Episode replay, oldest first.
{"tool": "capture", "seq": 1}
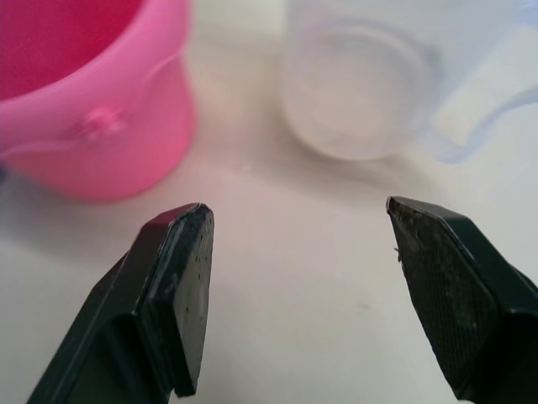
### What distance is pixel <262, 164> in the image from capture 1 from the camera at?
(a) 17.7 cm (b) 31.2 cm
(a)

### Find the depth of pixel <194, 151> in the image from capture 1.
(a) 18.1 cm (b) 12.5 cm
(a)

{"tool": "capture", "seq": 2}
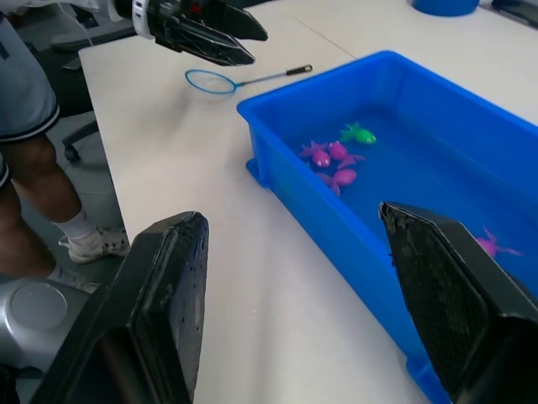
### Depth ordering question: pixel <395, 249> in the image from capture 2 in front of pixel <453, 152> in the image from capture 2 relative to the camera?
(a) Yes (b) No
(a)

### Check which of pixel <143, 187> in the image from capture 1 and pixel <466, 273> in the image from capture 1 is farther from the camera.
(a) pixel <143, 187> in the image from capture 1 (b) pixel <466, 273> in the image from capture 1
(a)

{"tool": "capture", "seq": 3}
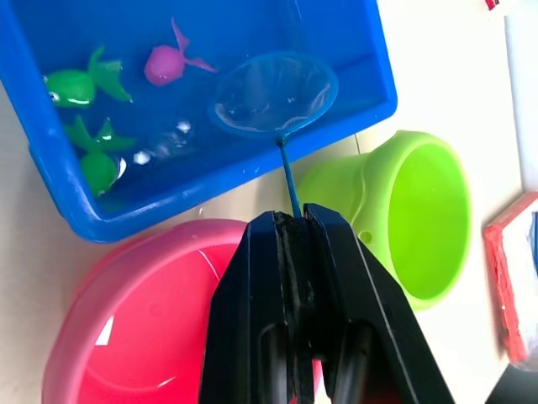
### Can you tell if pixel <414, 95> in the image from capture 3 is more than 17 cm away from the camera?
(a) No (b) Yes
(b)

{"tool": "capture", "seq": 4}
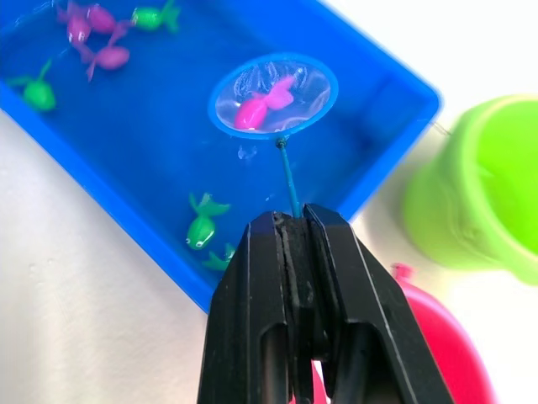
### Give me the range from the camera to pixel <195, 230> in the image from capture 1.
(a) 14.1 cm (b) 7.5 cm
(b)

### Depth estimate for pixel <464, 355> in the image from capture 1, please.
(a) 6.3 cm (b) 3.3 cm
(a)

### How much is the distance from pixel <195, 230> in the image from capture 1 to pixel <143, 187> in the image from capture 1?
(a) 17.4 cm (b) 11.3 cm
(b)

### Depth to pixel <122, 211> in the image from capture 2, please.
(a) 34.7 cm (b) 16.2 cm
(a)

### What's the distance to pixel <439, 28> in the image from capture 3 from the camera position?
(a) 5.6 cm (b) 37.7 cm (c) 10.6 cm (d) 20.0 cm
(b)

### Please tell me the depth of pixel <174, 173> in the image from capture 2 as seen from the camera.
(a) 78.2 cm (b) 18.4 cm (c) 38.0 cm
(c)

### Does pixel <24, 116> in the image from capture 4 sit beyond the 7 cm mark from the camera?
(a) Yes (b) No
(a)

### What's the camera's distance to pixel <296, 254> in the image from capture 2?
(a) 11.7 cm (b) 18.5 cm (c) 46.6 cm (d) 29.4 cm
(d)

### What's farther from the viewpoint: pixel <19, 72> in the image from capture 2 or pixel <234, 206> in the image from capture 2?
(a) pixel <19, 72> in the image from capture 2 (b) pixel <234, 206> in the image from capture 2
(a)

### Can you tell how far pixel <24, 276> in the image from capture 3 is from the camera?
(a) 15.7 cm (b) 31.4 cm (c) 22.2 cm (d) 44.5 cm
(a)

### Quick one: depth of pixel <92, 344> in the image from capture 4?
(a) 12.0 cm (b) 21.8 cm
(b)

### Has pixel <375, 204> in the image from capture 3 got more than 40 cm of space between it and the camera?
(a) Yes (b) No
(b)

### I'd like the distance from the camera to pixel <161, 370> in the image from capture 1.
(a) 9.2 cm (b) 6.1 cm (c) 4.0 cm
(b)

